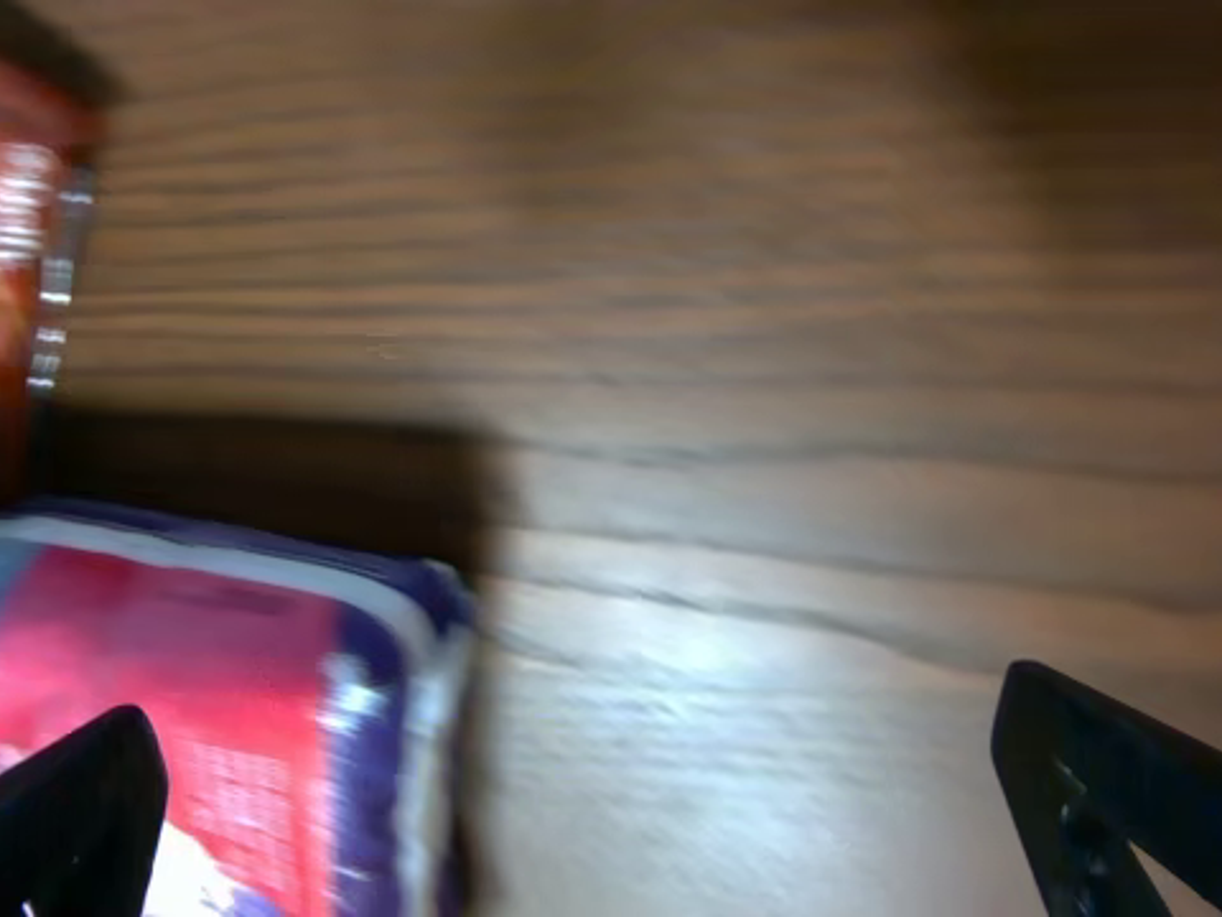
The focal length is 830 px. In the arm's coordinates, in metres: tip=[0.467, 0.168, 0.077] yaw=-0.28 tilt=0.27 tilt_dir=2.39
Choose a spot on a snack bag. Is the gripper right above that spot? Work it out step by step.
Snack bag: pixel (36, 612)
Where the gripper would land: (650, 502)
Error right in the image ≈ -0.113 m
Error up in the image ≈ -0.017 m
Image right, in the arm's axes = (cos(yaw), sin(yaw)) = (cos(-0.28), sin(-0.28)) = (0.961, -0.276)
Image up, in the arm's axes = (-sin(yaw), cos(yaw)) = (0.276, 0.961)
Move = error right × image right + error up × image up = -0.113 × (0.961, -0.276) + (-0.017) × (0.276, 0.961) = (-0.113, 0.015) m
Goal = tip + move = (0.467, 0.168) + (-0.113, 0.015) = (0.354, 0.183) m
Length of the move = √((-0.113)² + 0.015²) = 0.114 m
Lined up (within 0.02 m)? 0.114 ≥ 0.02, so no
